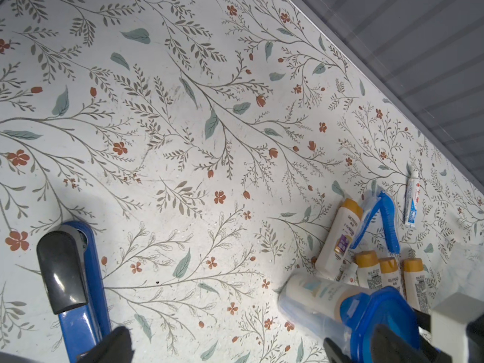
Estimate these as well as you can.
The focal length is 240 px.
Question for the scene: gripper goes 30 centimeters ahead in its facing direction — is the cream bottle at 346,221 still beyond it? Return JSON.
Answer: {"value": false}
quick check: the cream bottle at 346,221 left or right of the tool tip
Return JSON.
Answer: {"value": "right"}
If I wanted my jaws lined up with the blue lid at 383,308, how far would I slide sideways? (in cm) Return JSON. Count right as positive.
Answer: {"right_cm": 11.9}
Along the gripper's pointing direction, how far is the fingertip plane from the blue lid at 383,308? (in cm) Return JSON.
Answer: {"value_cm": 8.8}
